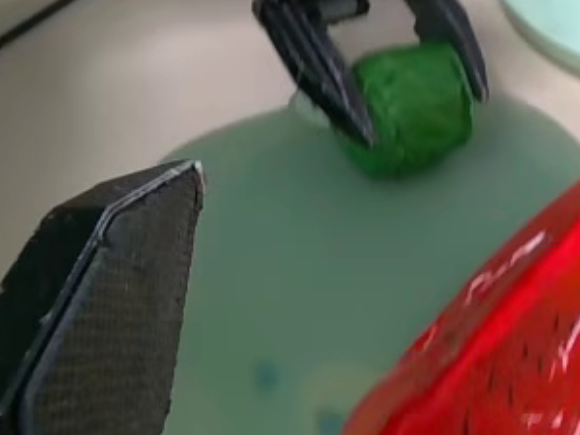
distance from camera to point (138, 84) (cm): 38.1
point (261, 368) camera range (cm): 28.1
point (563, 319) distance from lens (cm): 22.3
